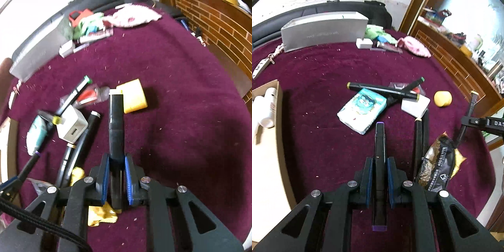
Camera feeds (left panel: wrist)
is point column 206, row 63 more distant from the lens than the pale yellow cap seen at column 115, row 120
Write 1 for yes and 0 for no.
1
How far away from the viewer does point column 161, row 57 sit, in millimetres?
The camera is 193 millimetres from point column 161, row 57.
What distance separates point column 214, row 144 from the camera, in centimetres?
Roughly 12.9 centimetres from the viewpoint.
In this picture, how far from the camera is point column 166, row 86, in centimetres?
It's 17.4 centimetres away.
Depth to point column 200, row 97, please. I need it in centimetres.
15.2 centimetres or so.
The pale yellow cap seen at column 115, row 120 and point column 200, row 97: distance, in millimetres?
Around 136 millimetres, point to point.
